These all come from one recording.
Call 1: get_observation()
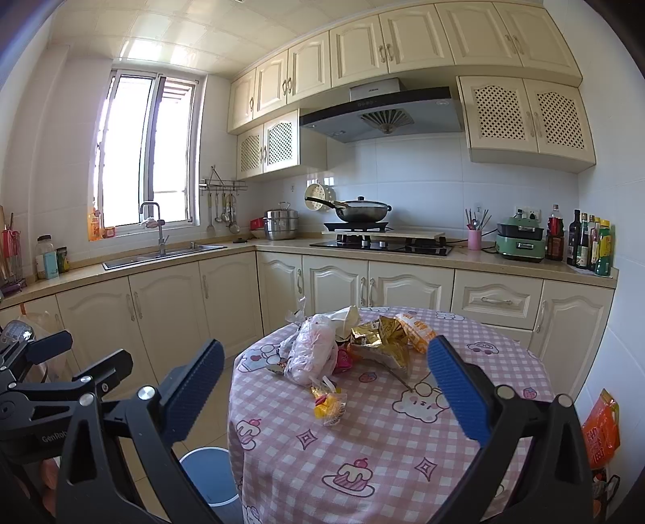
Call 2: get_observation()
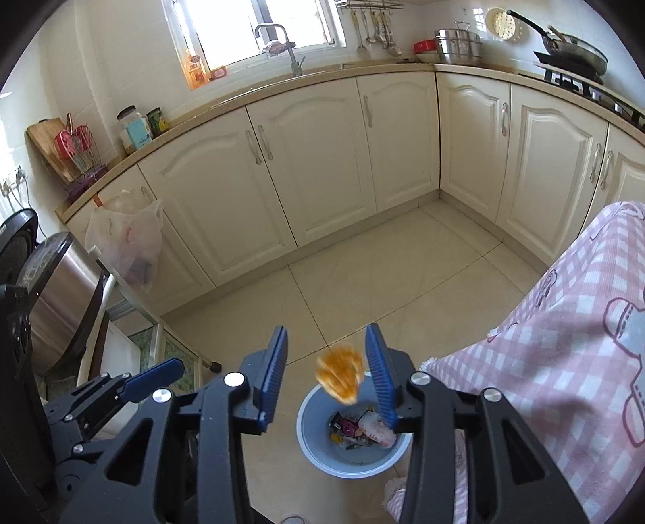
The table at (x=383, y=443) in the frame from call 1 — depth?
approx. 0.8 ft
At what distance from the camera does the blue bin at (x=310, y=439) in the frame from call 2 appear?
approx. 1.5 ft
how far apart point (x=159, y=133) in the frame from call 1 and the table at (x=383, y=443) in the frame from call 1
approx. 7.5 ft
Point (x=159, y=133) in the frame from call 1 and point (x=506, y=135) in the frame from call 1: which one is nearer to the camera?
point (x=506, y=135) in the frame from call 1
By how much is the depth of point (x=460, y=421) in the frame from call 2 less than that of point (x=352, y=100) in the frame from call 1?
3.8 ft
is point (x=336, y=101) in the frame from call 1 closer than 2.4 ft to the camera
no
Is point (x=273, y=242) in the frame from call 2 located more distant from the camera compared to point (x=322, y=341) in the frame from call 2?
yes
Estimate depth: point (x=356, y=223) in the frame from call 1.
approx. 4.6 ft
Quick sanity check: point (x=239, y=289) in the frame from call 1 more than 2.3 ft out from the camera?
yes
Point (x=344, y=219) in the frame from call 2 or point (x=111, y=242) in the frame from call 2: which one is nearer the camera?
point (x=111, y=242) in the frame from call 2
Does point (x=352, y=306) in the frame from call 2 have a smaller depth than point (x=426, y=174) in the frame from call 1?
yes
